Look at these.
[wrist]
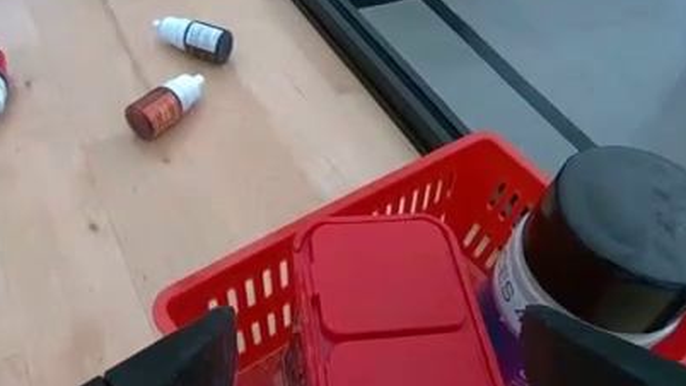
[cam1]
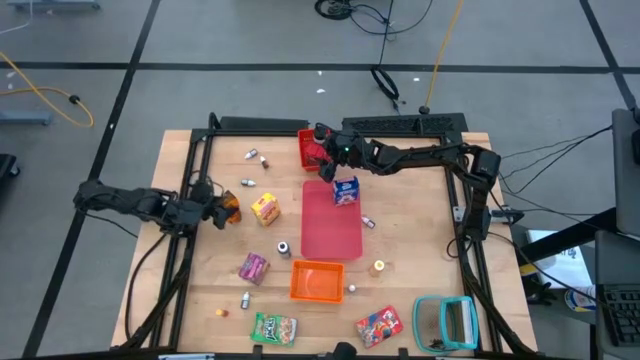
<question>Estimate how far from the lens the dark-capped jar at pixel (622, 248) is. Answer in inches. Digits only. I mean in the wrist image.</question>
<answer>4.9</answer>
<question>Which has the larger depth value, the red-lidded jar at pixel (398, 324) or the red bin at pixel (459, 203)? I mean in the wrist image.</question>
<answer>red bin</answer>
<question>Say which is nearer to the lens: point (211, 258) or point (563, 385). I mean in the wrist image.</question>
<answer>point (563, 385)</answer>
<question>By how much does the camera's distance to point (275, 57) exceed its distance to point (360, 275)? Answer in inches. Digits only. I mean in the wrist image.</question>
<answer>7.7</answer>
